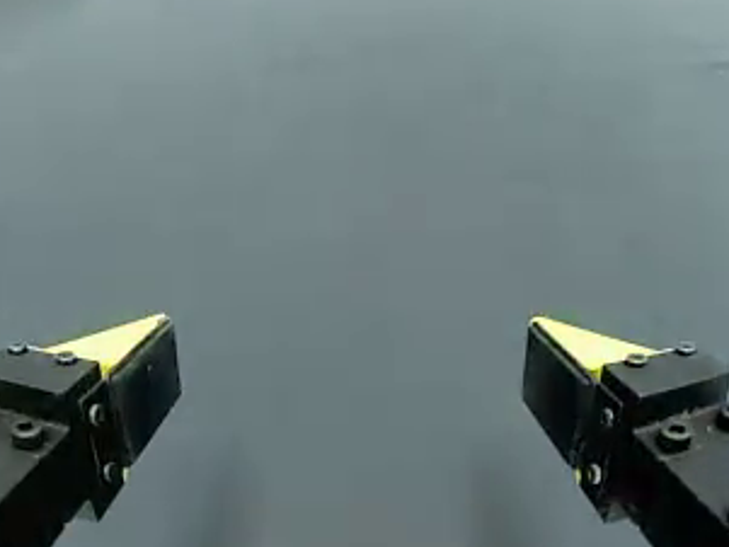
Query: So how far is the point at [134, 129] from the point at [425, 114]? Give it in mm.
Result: 189
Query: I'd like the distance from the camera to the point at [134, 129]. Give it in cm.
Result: 30.3
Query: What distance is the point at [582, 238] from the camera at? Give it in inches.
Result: 9.6
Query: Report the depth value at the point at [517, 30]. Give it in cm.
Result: 33.5
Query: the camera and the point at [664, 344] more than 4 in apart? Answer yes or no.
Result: yes
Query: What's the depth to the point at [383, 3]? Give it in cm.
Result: 36.1
